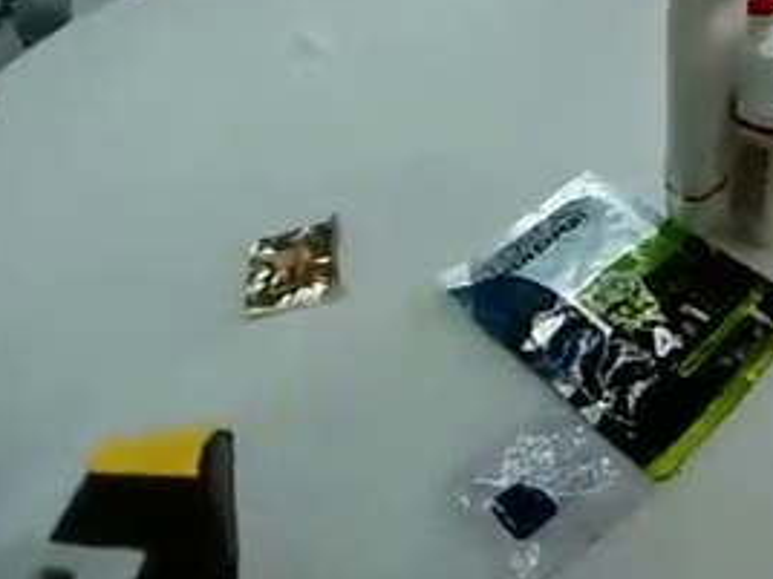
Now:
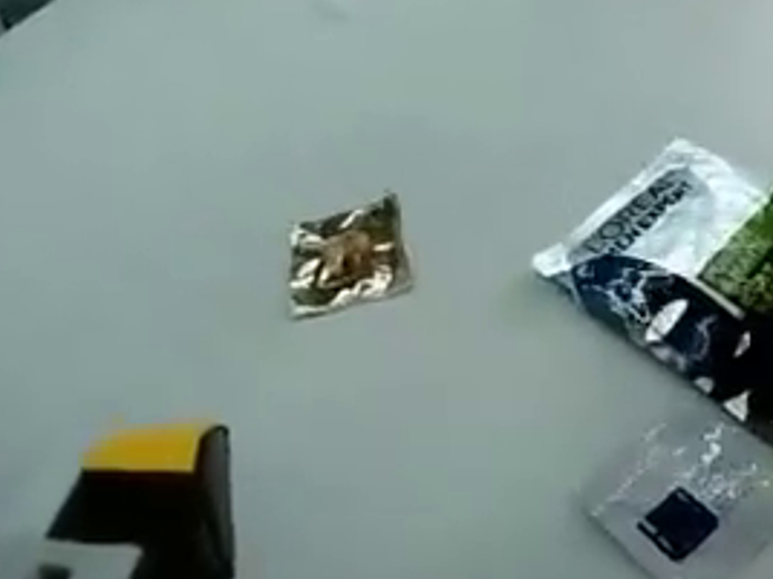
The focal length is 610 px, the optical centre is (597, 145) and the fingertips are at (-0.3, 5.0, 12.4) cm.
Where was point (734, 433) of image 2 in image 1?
[588, 437]
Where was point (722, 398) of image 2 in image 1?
[579, 405]
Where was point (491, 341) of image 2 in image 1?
[400, 346]
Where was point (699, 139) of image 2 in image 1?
[604, 172]
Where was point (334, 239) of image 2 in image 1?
[284, 252]
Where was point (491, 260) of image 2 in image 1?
[410, 274]
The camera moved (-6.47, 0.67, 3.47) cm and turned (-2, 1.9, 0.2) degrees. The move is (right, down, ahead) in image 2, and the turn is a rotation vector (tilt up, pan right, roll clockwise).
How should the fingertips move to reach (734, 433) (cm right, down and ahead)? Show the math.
Same point in image 1: (588, 437)
Lens distortion: too large to triangulate
Depth ≈ 21.4 cm
Right of the camera ≈ 5.3 cm
Down from the camera ≈ 11.2 cm
From the fingertips = (right, down, depth) − fingertips = (5.3, 11.2, 21.4) − (-0.3, 5.0, 12.4) = (5.6, 6.2, 9.0) cm
If I closed now, would that point be between the fingertips? no
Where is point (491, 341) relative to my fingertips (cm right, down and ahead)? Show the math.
Same point in image 1: (400, 346)
Lens distortion: too large to triangulate
Depth ≈ 25.1 cm
Right of the camera ≈ -4.5 cm
Down from the camera ≈ 8.5 cm
From the fingertips = (right, down, depth) − fingertips = (-4.5, 8.5, 25.1) − (-0.3, 5.0, 12.4) = (-4.2, 3.5, 12.7) cm
If I closed now, would that point be between the fingertips? no
